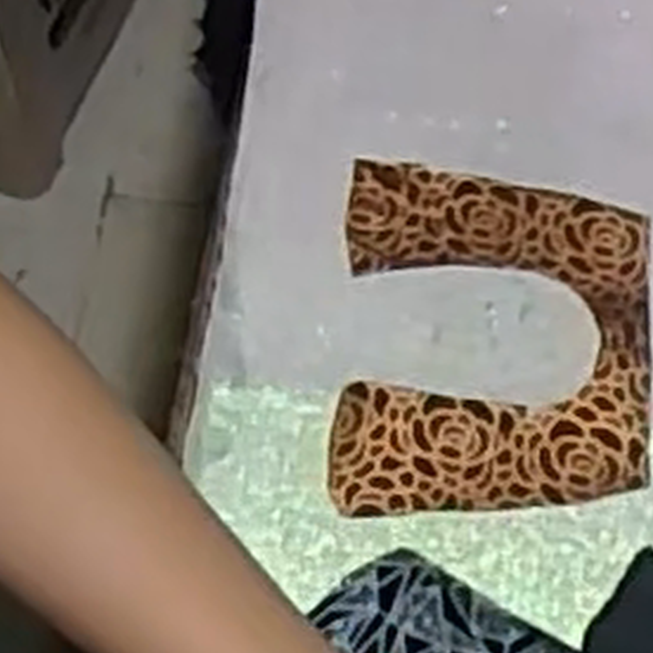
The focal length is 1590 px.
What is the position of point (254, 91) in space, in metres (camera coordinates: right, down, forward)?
(-0.031, -0.103, 0.687)

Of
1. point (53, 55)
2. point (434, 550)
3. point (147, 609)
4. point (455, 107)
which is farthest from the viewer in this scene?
point (53, 55)

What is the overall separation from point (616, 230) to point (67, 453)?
30.1 cm

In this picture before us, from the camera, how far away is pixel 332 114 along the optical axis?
2.215ft

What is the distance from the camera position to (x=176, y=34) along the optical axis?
1.47 metres

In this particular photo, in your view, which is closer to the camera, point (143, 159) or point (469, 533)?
point (469, 533)

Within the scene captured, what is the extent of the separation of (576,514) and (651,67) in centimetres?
20.7

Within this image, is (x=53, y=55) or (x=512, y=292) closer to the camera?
(x=512, y=292)

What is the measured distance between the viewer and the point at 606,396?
62.8 centimetres

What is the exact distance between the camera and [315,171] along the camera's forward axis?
664 mm

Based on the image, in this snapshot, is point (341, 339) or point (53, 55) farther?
point (53, 55)

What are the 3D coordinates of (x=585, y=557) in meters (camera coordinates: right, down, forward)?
(0.096, 0.085, 0.605)

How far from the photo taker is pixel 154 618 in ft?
1.40

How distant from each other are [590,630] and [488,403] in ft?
0.31

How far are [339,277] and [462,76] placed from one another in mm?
109

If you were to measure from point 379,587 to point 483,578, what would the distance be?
3.9 cm

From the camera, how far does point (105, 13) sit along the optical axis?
4.598 ft

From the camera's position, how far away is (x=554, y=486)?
2.022 ft

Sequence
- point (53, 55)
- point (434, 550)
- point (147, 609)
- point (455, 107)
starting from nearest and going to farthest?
point (147, 609) → point (434, 550) → point (455, 107) → point (53, 55)

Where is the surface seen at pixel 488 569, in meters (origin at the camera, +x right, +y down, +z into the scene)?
(0.060, 0.090, 0.603)

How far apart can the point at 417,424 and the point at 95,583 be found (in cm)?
22.2

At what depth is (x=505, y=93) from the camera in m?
0.68

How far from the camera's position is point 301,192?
0.66m
